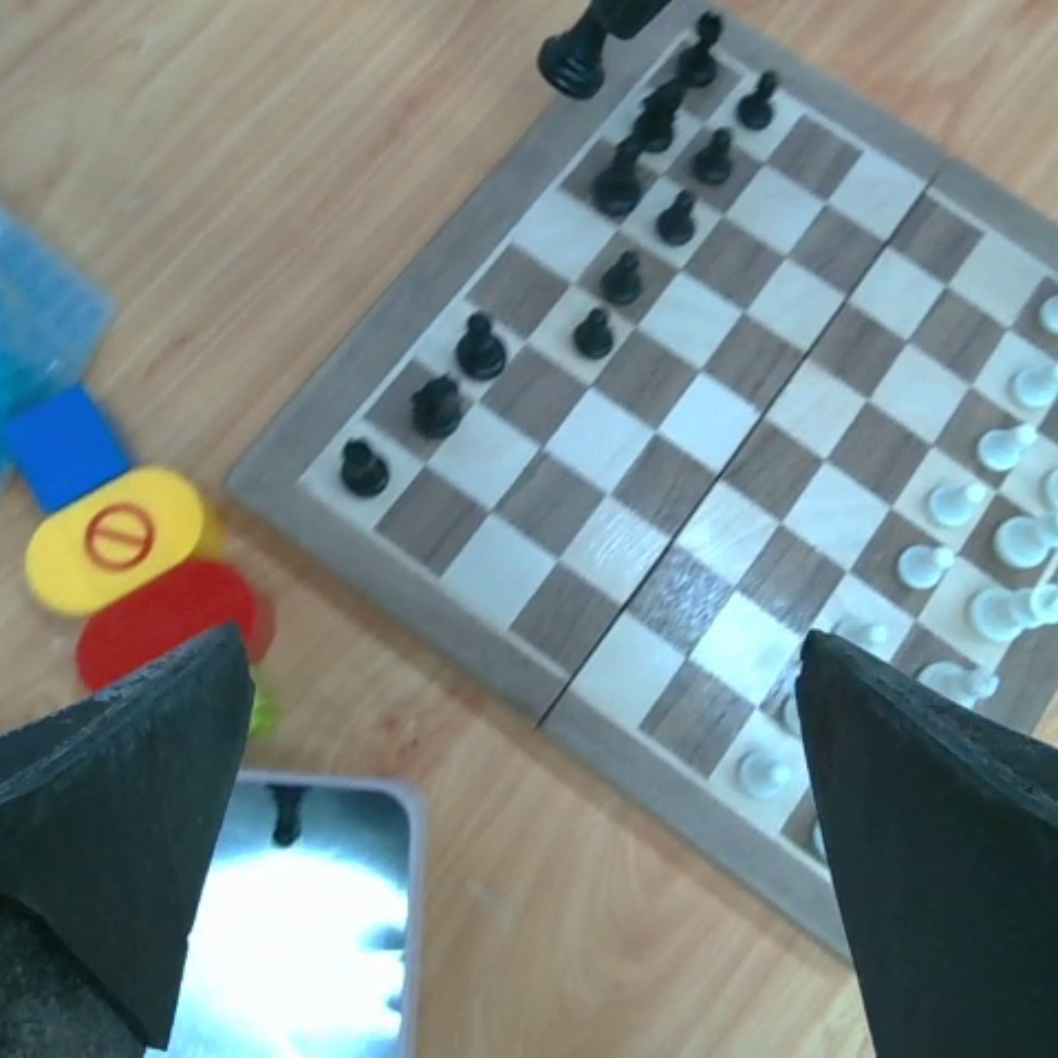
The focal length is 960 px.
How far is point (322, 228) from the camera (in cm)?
39.6
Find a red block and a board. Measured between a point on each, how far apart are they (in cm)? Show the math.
Red block: pixel (201, 596), depth ≈ 32.7 cm
Board: pixel (662, 508), depth ≈ 34.9 cm
Offset across the image ≈ 16.4 cm
Depth offset = 34.9 - 32.7 = 2.2 cm
Distance = √(offset across the image² + depth offset²) = √(16.4² + 2.2²) = 16.5 cm
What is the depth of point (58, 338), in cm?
34.9
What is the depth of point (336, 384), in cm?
35.4
